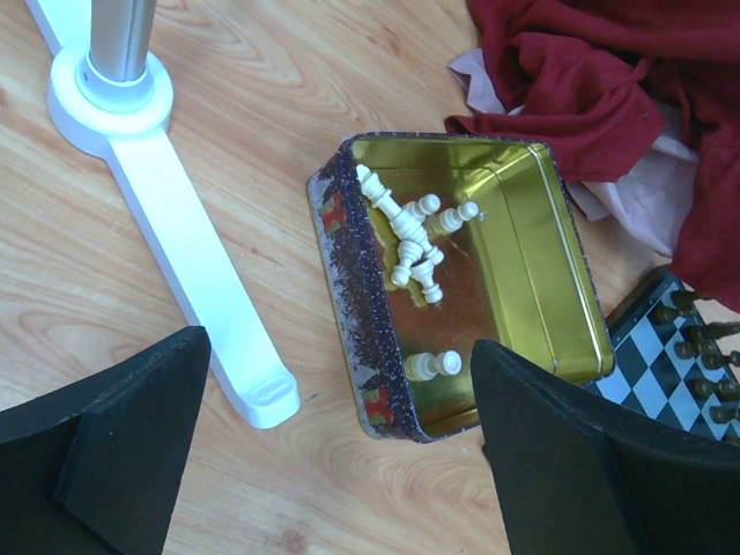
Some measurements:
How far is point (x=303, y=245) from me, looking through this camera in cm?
30 cm

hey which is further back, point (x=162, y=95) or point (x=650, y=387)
point (x=650, y=387)

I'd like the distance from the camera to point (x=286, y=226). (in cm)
30 cm

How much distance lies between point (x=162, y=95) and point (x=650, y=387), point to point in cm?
41 cm

